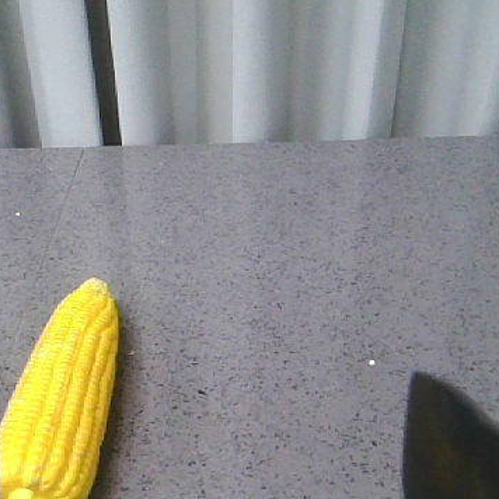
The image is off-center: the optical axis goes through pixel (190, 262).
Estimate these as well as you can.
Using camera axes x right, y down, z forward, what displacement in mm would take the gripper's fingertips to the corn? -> (-68, 49, 204)
